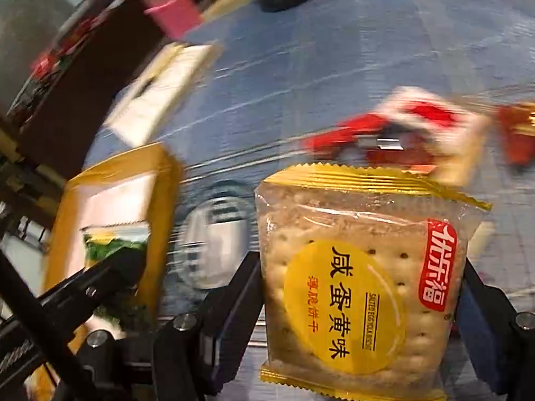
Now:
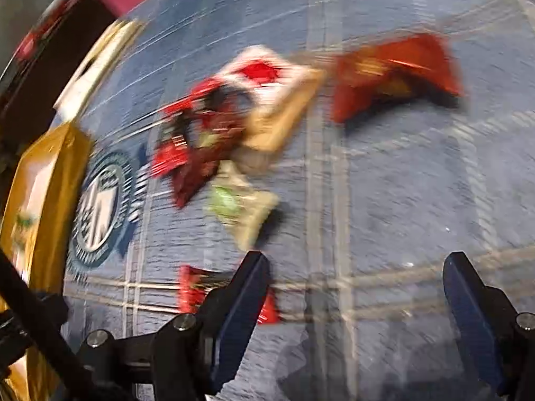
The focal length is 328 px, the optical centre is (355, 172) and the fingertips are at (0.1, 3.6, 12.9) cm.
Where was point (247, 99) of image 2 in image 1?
[432, 139]
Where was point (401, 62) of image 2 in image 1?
out of view
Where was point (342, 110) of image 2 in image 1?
[524, 154]
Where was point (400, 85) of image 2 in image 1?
out of view
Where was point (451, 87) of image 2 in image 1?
out of view
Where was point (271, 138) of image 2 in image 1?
[460, 175]
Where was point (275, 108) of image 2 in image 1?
[464, 149]
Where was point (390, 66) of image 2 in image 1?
out of view
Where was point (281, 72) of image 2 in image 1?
[456, 117]
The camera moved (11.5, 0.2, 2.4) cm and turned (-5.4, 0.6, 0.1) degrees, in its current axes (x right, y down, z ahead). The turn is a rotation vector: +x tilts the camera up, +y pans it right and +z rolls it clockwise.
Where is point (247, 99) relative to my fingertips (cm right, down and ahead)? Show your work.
In image 1: (432, 139)
Lens distortion: small
Without the rotation = (432, 139) rotated by (5.4, -0.6, -0.1) degrees = (429, 107)
Disparity in x = 429 - 247 = 182 px
Pixels from centre = 429 - 355 = 74 px
Depth = (focal length * move right - pixels from centre * move ahead) / disparity = (328 * 11.5 - 74 * 2.4) / 182 = (3772 - 177.6) / 182 = 3594.4 / 182 = 19.7 cm
Right of the camera ≈ -6.9 cm
Down from the camera ≈ -4.6 cm
Offset = (right, down, depth) - fingertips = (-6.9, -4.6, 19.7) - (0.1, 3.6, 12.9) = (-7.0, -8.2, 6.8) cm
Would the fingertips close on that exact spot? no
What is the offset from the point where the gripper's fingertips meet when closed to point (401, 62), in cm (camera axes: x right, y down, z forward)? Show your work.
In image 1: out of view, so can't triangulate
Depth by eye ≈ 15.8 cm
Right of the camera ≈ 2.4 cm
Down from the camera ≈ -5.6 cm
Offset = (right, down, depth) - fingertips = (2.4, -5.6, 15.8) - (0.1, 3.6, 12.9) = (2.3, -9.2, 2.9) cm
Would the fingertips close on that exact spot? no
